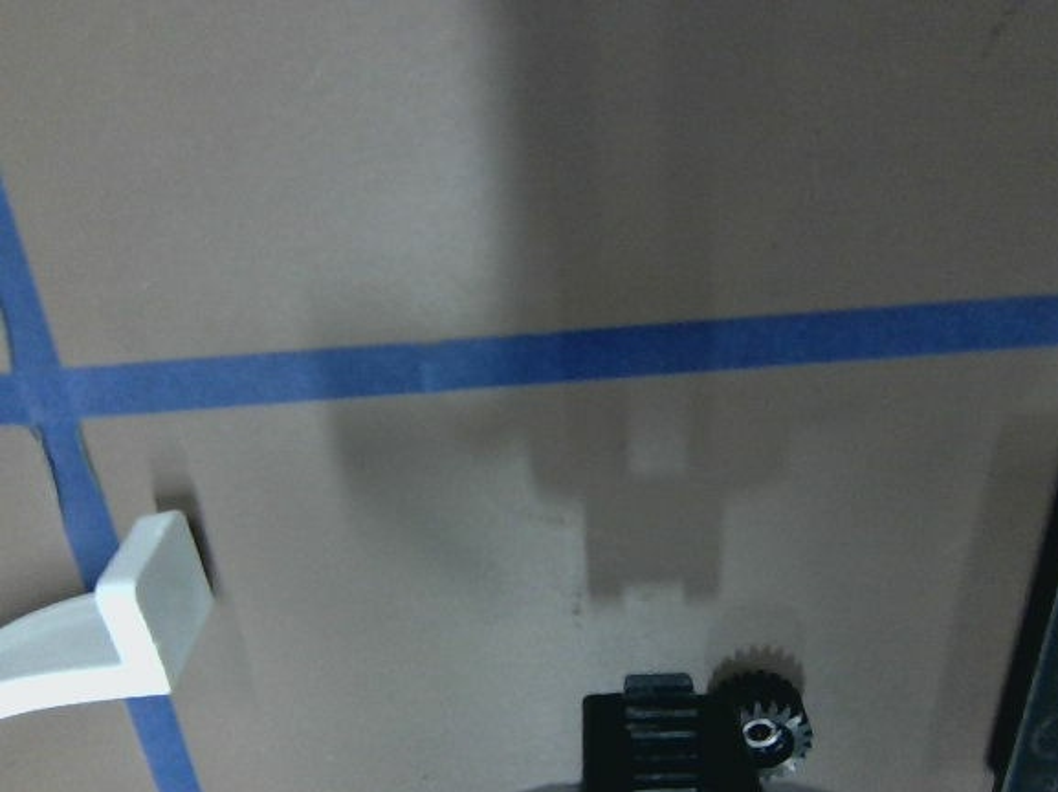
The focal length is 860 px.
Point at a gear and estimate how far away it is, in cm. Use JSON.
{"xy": [767, 704], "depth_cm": 18.5}
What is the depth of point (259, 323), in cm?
15.6
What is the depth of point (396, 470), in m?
0.169
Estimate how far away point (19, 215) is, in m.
0.146
